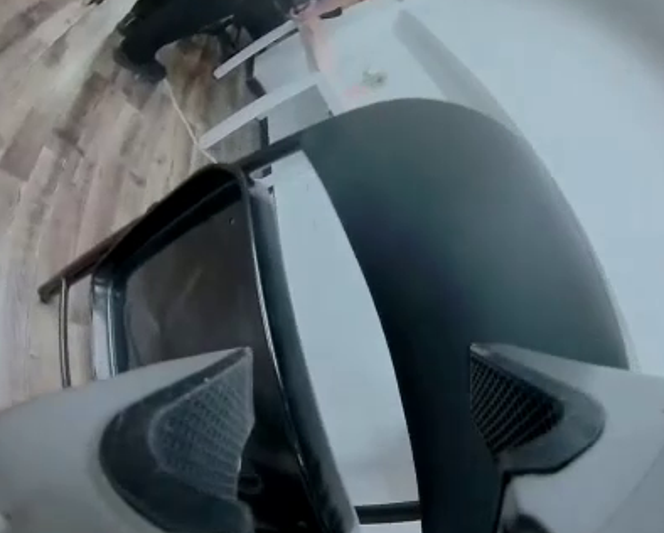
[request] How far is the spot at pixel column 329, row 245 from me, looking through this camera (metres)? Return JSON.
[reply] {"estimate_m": 1.398}
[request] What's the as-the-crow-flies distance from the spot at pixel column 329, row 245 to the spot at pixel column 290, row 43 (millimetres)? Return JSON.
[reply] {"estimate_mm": 2021}
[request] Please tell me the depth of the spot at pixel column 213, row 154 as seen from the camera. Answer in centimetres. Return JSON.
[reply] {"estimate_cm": 130.7}
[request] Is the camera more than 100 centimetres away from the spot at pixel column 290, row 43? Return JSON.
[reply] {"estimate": true}
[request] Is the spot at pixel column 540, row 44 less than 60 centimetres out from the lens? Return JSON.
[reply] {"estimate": false}
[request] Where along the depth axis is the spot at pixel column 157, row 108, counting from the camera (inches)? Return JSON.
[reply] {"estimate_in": 38.2}
